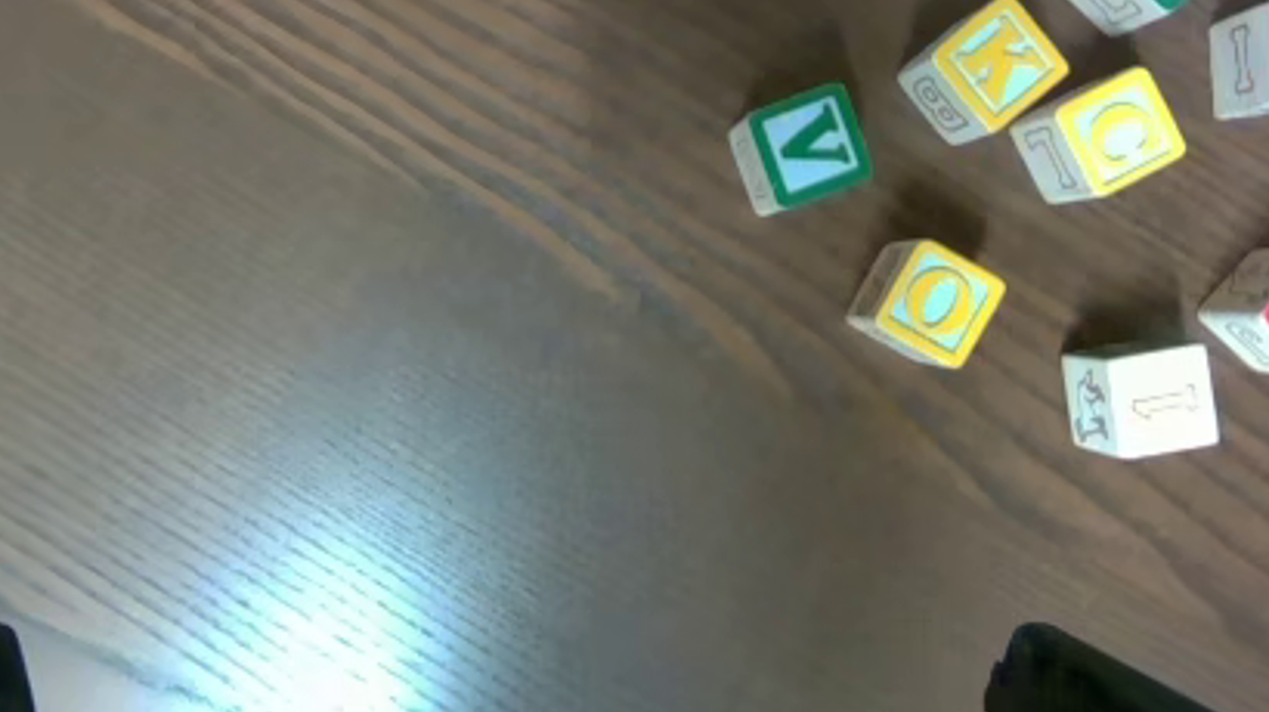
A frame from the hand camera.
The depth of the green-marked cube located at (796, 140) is 0.296 m.
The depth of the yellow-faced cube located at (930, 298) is 0.297 m.
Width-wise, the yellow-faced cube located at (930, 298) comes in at 0.037 m.
